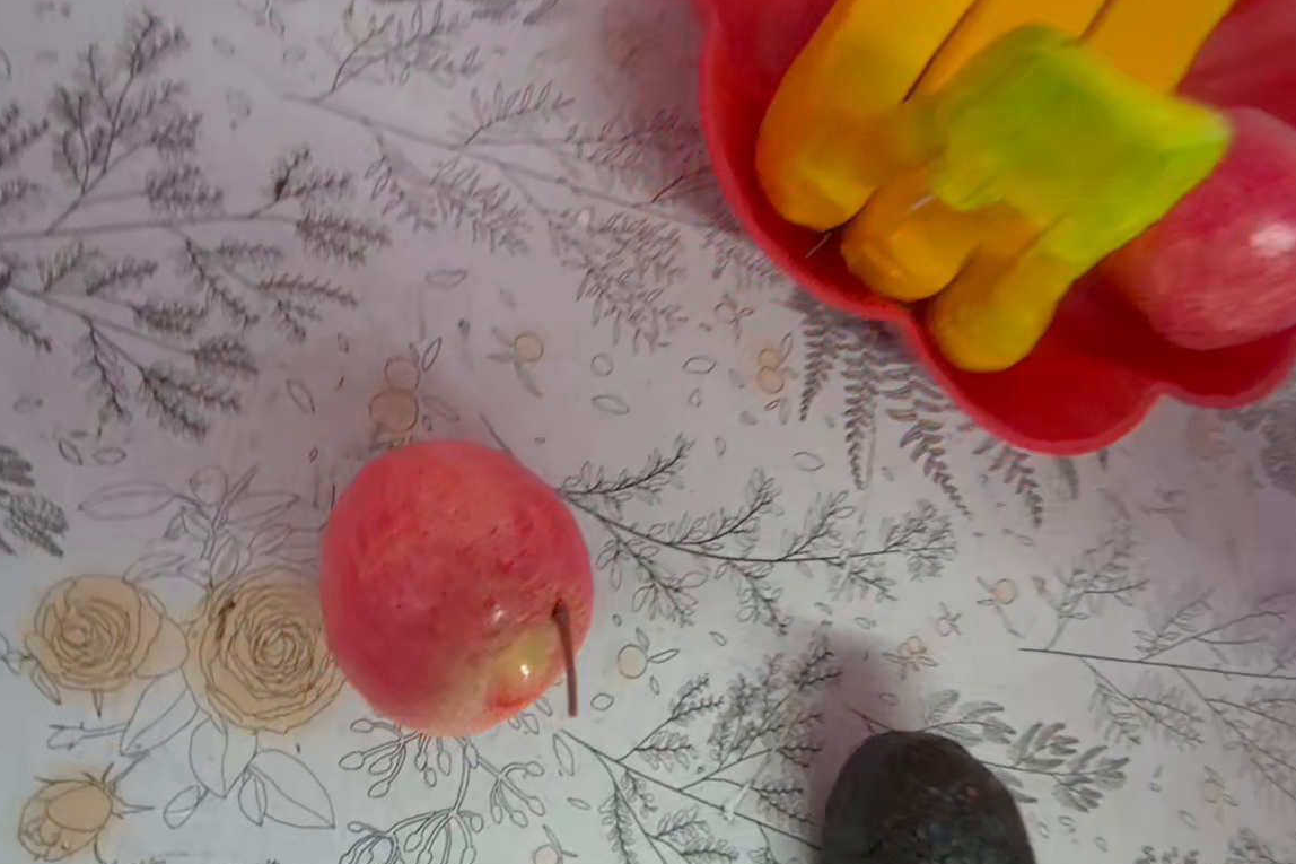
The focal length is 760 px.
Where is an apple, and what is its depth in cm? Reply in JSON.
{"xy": [457, 587], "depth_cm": 14.9}
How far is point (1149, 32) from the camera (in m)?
0.232
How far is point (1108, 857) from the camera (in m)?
0.256
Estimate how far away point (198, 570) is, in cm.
19.1
